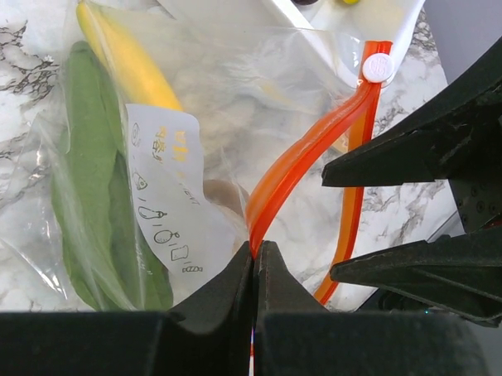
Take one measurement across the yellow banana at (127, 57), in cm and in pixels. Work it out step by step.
True size ~ 3.2 cm
Edges: (109, 70), (142, 47)
Size in pixels = sqrt((142 - 109)**2 + (70 - 47)**2) = 40 px
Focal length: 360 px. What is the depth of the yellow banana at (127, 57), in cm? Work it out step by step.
Distance from the camera = focal length * true size / size in pixels = 360 * 3.2 / 40 = 28.8 cm
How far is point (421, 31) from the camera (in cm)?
60.6
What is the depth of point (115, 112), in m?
0.287
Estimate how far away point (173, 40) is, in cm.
35.7
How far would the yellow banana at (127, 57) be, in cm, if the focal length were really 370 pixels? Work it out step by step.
Distance from the camera = focal length * true size / size in pixels = 370 * 3.2 / 40 = 29.6 cm
